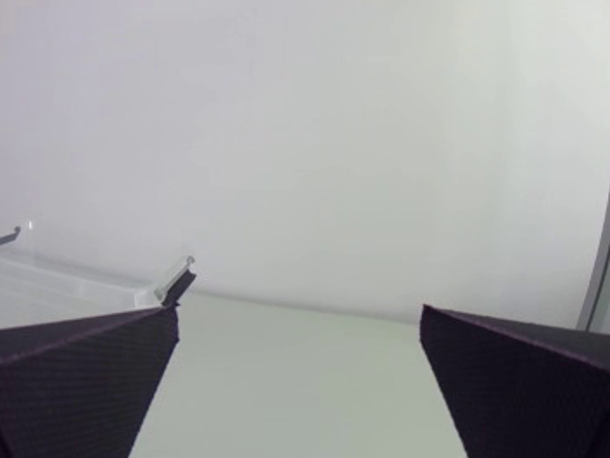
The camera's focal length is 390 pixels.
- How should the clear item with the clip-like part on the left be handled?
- Gently, without squeezing it hard.
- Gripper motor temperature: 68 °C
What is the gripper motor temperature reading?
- 68 °C
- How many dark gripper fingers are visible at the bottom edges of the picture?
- There are two dark gripper fingers.
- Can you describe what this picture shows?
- Two dark gripper fingers reach over a mostly empty pale surface in front of a plain white wall, with a clear item with a grey and black clip-like part on the left.
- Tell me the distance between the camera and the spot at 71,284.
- 31.6 centimeters.
